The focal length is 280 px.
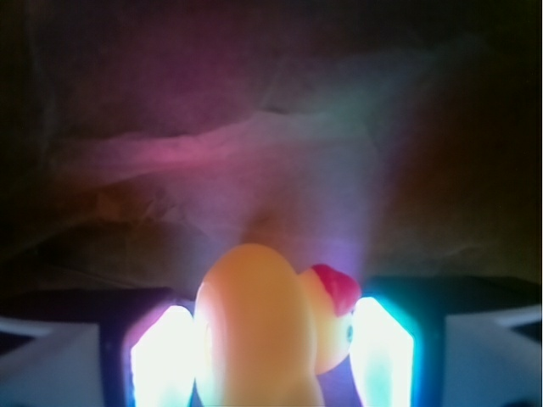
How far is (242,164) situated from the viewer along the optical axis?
8.9 centimetres

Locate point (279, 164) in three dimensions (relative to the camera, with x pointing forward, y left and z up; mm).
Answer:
(89, -7, 14)

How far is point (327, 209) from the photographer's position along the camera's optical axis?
0.090 m

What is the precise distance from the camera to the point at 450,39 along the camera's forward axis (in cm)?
8.2

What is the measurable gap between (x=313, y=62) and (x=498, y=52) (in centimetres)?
6.2

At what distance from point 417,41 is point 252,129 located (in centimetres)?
5.9

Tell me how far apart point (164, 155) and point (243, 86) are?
1.31 inches

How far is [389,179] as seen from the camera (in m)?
0.089

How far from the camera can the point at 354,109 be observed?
86 mm

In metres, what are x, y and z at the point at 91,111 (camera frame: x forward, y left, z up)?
(0.089, 0.055, 0.032)

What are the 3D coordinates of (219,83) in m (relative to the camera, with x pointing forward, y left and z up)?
(0.086, 0.012, 0.038)

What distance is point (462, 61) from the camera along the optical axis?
0.273 feet

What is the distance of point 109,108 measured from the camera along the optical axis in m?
0.089

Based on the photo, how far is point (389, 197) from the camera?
0.293 ft

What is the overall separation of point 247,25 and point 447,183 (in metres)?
0.080

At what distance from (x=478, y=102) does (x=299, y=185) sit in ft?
0.210

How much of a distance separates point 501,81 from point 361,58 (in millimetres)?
48

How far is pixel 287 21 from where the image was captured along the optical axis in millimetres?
81
